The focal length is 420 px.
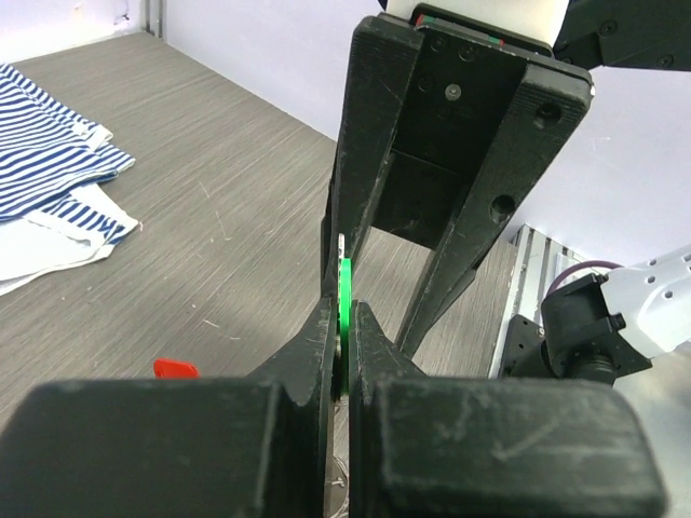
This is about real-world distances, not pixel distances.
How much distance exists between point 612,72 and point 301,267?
448 mm

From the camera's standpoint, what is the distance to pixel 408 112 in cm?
15.7

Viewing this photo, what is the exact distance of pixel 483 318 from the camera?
1.684 feet

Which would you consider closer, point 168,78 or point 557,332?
point 557,332

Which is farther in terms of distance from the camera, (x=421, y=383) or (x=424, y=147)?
(x=424, y=147)

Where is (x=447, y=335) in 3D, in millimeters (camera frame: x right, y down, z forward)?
(115, 83, 478)

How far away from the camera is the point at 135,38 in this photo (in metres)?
0.677

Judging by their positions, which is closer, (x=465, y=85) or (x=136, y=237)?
(x=465, y=85)

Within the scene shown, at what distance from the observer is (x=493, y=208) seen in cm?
14.9

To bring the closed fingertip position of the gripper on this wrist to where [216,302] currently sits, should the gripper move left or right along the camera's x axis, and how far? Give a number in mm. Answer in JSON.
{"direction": "left", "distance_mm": 123}

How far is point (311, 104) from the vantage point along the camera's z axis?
693 mm

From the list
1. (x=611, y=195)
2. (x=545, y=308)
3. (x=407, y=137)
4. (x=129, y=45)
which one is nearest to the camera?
(x=407, y=137)

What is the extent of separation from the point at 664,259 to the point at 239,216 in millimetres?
412

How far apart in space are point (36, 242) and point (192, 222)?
14.3 centimetres

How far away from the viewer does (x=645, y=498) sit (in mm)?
29

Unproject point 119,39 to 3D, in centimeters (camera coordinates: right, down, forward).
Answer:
(-35.6, -34.9, 65.8)

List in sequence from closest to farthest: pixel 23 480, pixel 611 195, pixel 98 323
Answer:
1. pixel 23 480
2. pixel 98 323
3. pixel 611 195

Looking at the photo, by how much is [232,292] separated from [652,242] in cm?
59.2

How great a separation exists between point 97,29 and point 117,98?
0.594 ft

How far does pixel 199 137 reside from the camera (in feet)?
1.854

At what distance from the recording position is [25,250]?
37.4 centimetres

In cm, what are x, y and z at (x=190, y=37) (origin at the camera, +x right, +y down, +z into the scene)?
(-26.7, -38.6, 72.3)

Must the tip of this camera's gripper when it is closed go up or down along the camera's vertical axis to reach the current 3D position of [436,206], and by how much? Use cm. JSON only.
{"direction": "up", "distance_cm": 4.1}

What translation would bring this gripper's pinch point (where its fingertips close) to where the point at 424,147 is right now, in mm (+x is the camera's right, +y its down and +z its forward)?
(33, -62, 16)

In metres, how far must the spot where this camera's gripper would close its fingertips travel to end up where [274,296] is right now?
0.296

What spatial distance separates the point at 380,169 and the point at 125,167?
428 millimetres

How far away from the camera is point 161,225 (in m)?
0.450
